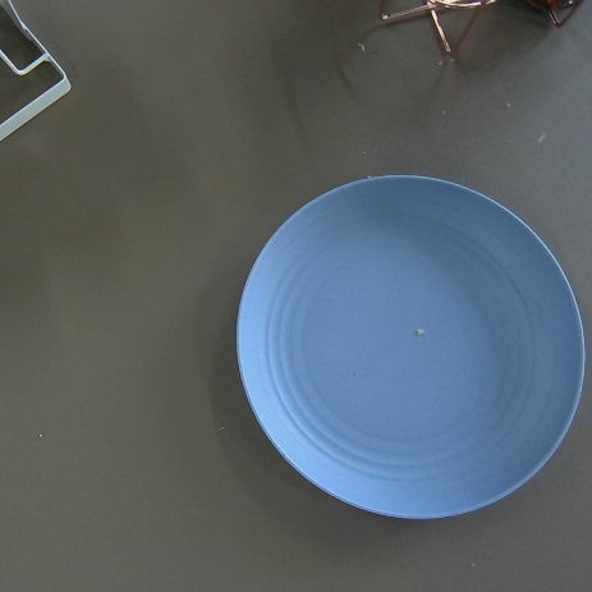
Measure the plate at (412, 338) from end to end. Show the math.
True size ≈ 22.5 cm
Edge pixels: (238, 347), (583, 347)
Size in the image = 583 - 238 = 345 px
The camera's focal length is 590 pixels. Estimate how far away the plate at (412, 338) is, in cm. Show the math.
Distance from the camera = focal length × true size / size in the image = 590 × 22.5 / 345 = 38.5 cm
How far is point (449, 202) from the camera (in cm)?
41.5
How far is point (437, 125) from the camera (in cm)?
44.5
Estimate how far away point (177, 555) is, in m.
0.390
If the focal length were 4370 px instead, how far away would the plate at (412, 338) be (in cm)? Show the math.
Distance from the camera = focal length × true size / size in the image = 4370 × 22.5 / 345 = 285.0 cm
